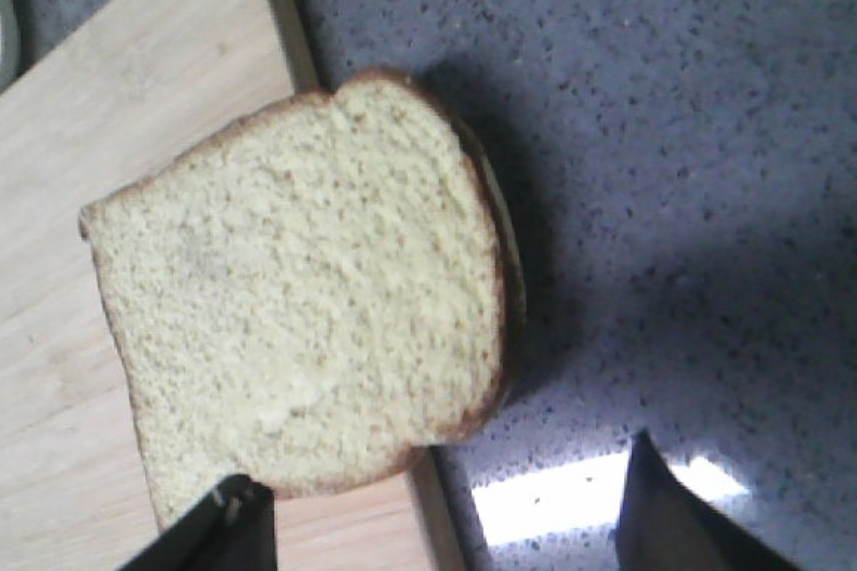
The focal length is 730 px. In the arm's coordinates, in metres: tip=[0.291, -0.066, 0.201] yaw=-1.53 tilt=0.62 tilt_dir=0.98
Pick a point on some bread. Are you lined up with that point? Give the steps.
Bread: at (310, 279)
Going straight down, the gripper lands at: (619, 433)
Gap right in the image ≈ -0.076 m
Gap up in the image ≈ 0.044 m
Image right, in the arm's axes = (cos(yaw), sin(yaw)) = (cos(-1.53), sin(-1.53)) = (0.041, -0.999)
Image up, in the arm's axes = (-sin(yaw), cos(yaw)) = (0.999, 0.041)
Move = gap right * image right + gap up * image up = -0.076 * (0.041, -0.999) + 0.044 * (0.999, 0.041) = (0.041, 0.078) m
Goal = tip + move = (0.291, -0.066) + (0.041, 0.078) = (0.332, 0.012) m
Distance to move = sqrt(0.041^2 + 0.078^2) = 0.088 m
Lined up (within 0.02 m)? 0.088 >= 0.02, so no
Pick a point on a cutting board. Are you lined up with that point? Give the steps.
Cutting board: at (169, 64)
Going straight down, the gripper lands at: (619, 433)
Gap right in the image ≈ -0.148 m
Gap up in the image ≈ 0.123 m
Image right, in the arm's axes = (cos(yaw), sin(yaw)) = (cos(-1.53), sin(-1.53)) = (0.041, -0.999)
Image up, in the arm's axes = (-sin(yaw), cos(yaw)) = (0.999, 0.041)
Move = gap right * image right + gap up * image up = -0.148 * (0.041, -0.999) + 0.123 * (0.999, 0.041) = (0.117, 0.153) m
Goal = tip + move = (0.291, -0.066) + (0.117, 0.153) = (0.408, 0.087) m
Distance to move = sqrt(0.117^2 + 0.153^2) = 0.193 m
Lined up (within 0.02 m)? 0.193 >= 0.02, so no
